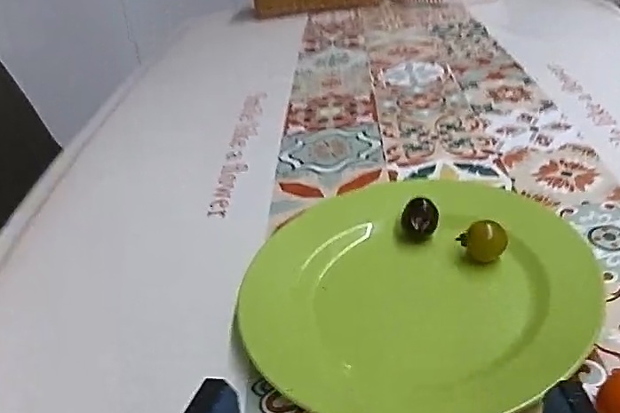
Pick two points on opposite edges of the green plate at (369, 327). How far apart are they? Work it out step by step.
Real span ≈ 21.6 cm
Edge pixels: (237, 308), (603, 308)
Apparent span = 603 - 237 = 366 px
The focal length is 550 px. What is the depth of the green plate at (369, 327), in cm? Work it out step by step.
Depth = focal length * real span / apparent span = 550 * 21.6 / 366 = 32.5 cm
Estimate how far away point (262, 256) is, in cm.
35.8
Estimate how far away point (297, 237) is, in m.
0.38
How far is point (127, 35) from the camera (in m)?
1.74
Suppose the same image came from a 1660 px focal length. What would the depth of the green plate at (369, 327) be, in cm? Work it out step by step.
Depth = focal length * real span / apparent span = 1660 * 21.6 / 366 = 98.0 cm
